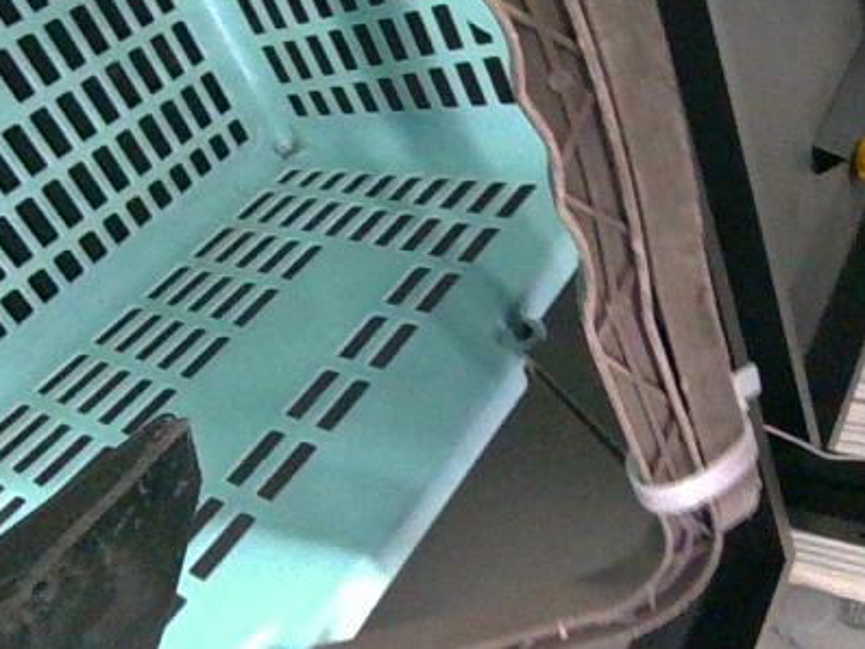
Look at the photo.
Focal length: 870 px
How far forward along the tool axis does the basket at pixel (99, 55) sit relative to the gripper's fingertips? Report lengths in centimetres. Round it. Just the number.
29

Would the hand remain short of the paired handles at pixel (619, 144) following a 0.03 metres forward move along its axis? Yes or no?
Yes

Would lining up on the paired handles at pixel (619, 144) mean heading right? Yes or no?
Yes

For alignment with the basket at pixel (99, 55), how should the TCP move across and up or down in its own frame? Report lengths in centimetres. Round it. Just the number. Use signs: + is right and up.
-17, -4

